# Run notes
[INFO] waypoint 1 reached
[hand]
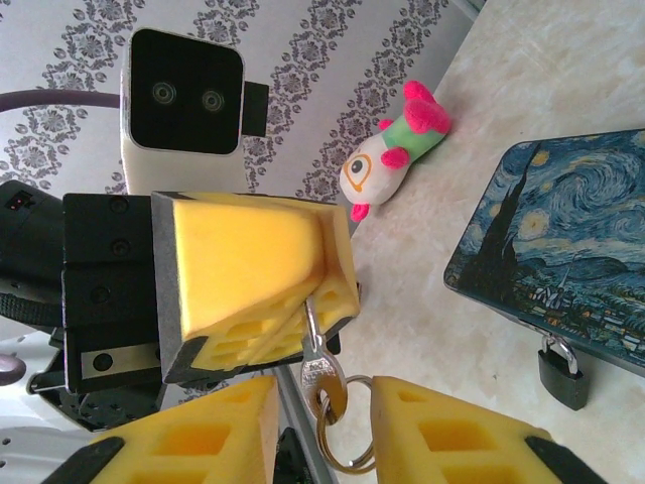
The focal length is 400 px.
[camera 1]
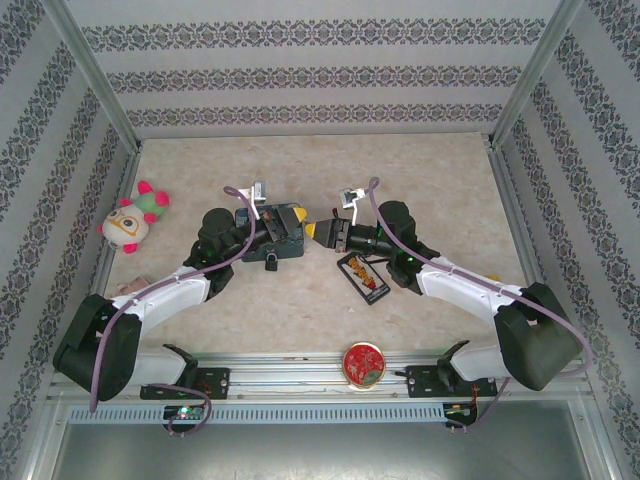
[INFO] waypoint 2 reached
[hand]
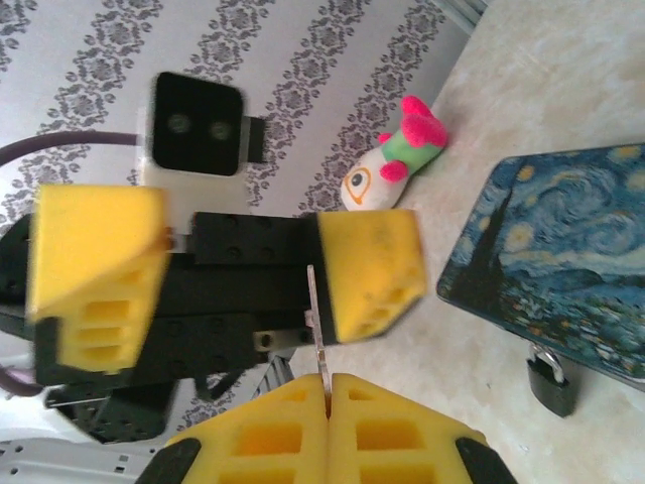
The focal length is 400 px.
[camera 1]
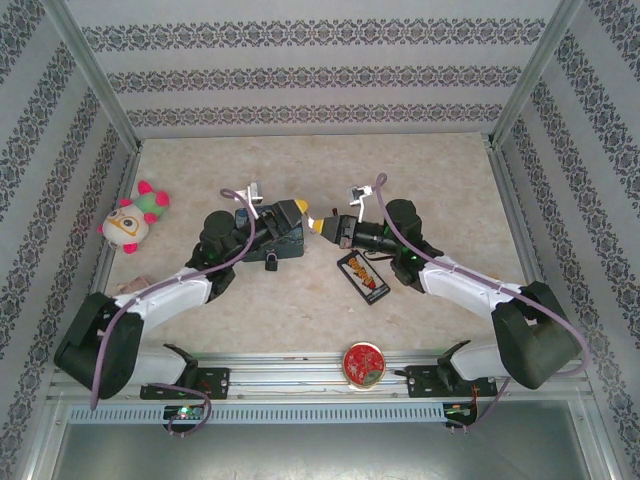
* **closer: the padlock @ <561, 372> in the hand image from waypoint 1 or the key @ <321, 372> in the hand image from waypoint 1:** the key
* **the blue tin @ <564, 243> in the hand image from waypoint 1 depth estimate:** 23.7cm
